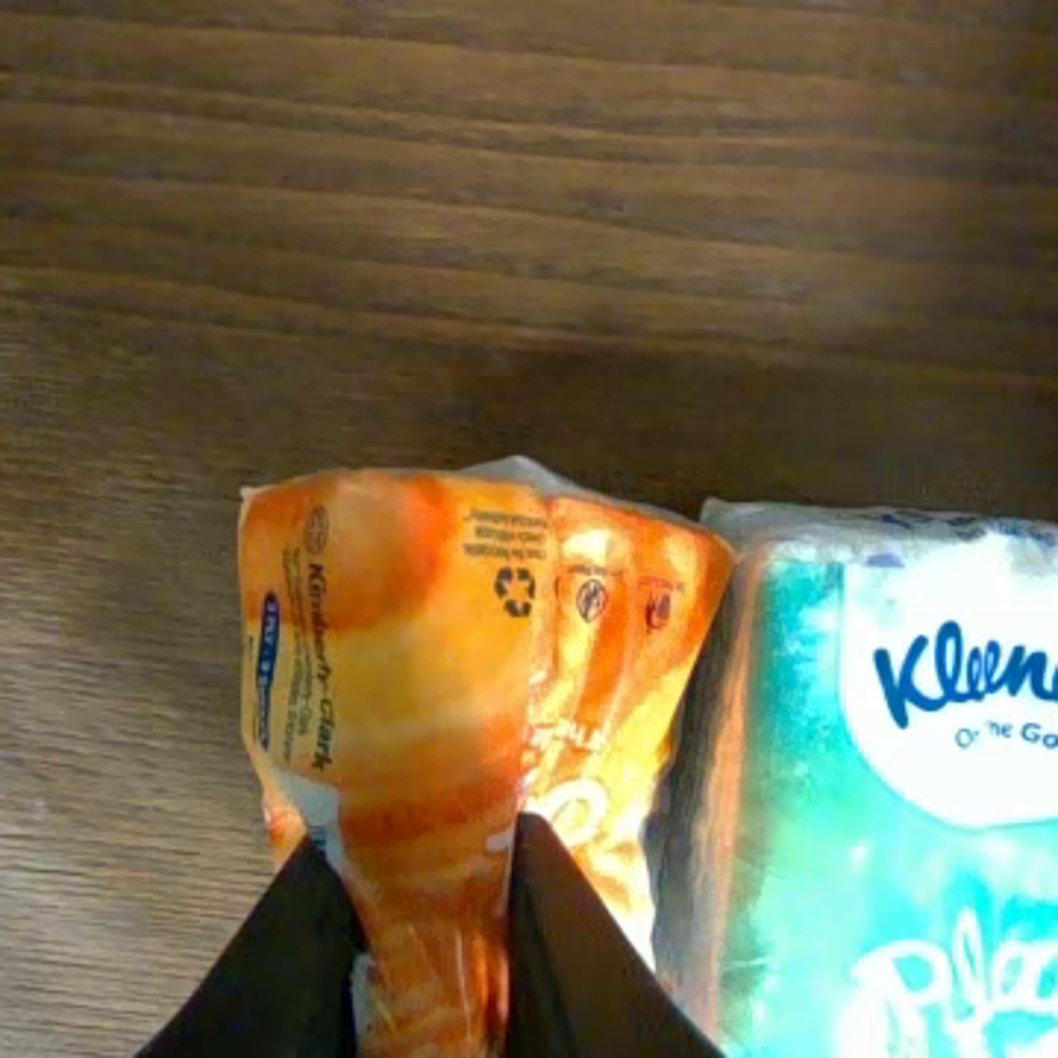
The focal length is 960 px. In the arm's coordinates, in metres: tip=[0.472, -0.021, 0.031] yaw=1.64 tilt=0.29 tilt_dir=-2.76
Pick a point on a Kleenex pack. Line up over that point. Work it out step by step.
Kleenex pack: pixel (980, 768)
Spot straight below the gripper: (427, 868)
Gap right in the picture ≈ 0.056 m
Gap up in the picture ≈ 0.009 m
Picture right, in the arm's axes = (cos(yaw), sin(yaw)) = (cos(1.64), sin(1.64)) = (-0.069, 0.998)
Picture up, in the arm's axes = (-sin(yaw), cos(yaw)) = (-0.998, -0.069)
Move = gap right × picture right + gap up × picture up = 0.056 × (-0.069, 0.998) + 0.009 × (-0.998, -0.069) = (-0.013, 0.055) m
New position = tip + move = (0.472, -0.021) + (-0.013, 0.055) = (0.459, 0.034) m
Length of the move = √((-0.013)² + 0.055²) = 0.057 m
Lined up to begin with (within 0.02 m)? 0.057 ≥ 0.02, so no
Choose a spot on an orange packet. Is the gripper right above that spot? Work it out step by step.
Orange packet: pixel (451, 662)
Spot straight below the gripper: (427, 868)
Gap right in the picture ≈ 0.003 m
Gap up in the picture ≈ 0.026 m
Picture right, in the arm's axes = (cos(yaw), sin(yaw)) = (cos(1.64), sin(1.64)) = (-0.069, 0.998)
Picture up, in the arm's axes = (-sin(yaw), cos(yaw)) = (-0.998, -0.069)
Move = gap right × picture right + gap up × picture up = 0.003 × (-0.069, 0.998) + 0.026 × (-0.998, -0.069) = (-0.026, 0.001) m
New position = tip + move = (0.472, -0.021) + (-0.026, 0.001) = (0.446, -0.020) m
Length of the move = √((-0.026)² + 0.001²) = 0.026 m
Lined up (within 0.02 m)? 0.026 ≥ 0.02, so no
